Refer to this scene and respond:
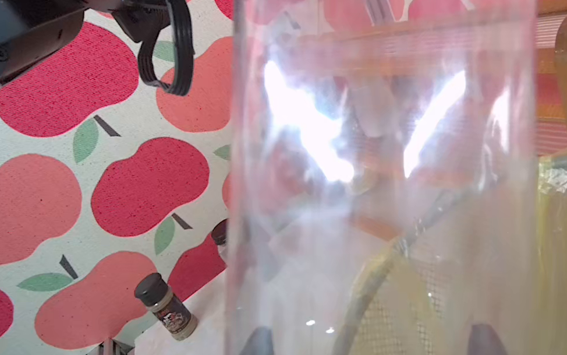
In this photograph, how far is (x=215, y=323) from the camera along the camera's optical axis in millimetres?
688

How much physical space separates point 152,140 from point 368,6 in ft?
2.290

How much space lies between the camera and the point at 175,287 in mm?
829

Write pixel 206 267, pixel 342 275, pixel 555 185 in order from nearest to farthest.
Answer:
pixel 342 275, pixel 555 185, pixel 206 267

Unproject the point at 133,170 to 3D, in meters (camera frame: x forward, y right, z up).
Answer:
(0.730, -0.244, 0.017)

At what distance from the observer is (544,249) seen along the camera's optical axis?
8.10 inches

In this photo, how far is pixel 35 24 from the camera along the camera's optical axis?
0.553 feet

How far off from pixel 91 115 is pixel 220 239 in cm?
27.1

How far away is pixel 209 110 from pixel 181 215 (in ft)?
0.619

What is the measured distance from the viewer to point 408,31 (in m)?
0.065

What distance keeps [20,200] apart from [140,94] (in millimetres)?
223

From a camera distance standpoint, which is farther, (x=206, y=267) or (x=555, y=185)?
(x=206, y=267)

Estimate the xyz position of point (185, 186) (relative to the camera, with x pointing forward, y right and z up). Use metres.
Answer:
(0.769, -0.168, -0.011)

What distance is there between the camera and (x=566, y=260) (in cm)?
20.0

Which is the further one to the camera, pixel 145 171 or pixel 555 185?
pixel 145 171

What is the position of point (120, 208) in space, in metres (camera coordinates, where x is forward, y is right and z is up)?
(0.747, -0.265, -0.044)

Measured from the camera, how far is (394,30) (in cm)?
6.5

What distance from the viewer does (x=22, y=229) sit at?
714 millimetres

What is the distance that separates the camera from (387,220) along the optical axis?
0.190ft

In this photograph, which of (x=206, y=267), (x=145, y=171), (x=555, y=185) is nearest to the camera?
(x=555, y=185)

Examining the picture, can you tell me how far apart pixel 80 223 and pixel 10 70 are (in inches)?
23.60

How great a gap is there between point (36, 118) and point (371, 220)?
71.4cm
